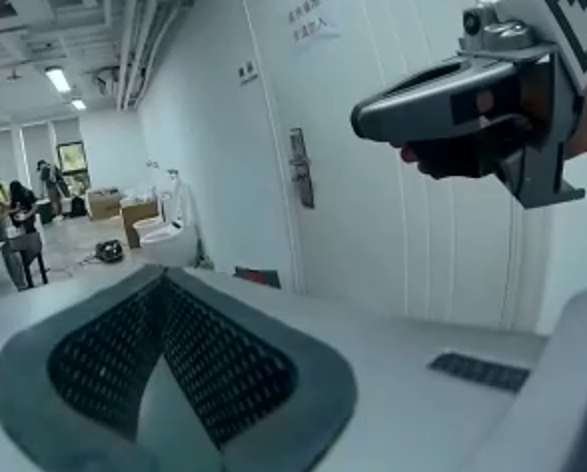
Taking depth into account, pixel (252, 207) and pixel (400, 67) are 1.33 m apart.
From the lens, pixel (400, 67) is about 0.80 m away.
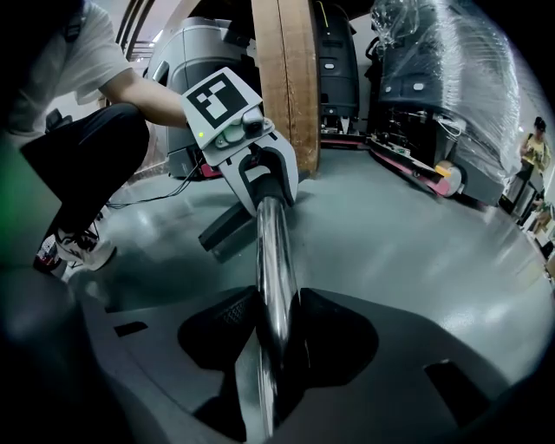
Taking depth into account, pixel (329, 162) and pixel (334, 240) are 0.47 m apart.
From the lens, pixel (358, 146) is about 0.74 m away.
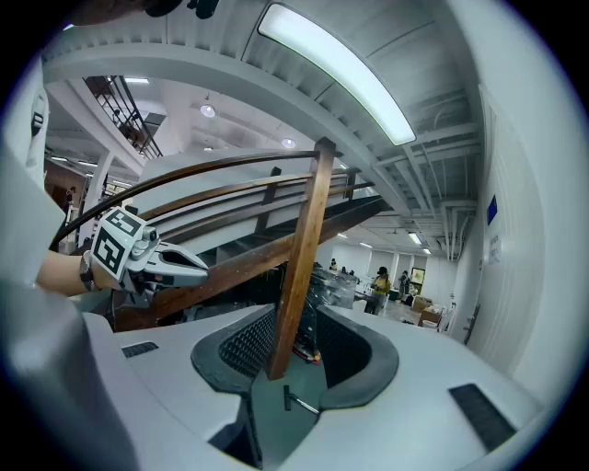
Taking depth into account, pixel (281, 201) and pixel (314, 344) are 1.64 m apart.
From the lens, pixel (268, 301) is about 1.51 m away.
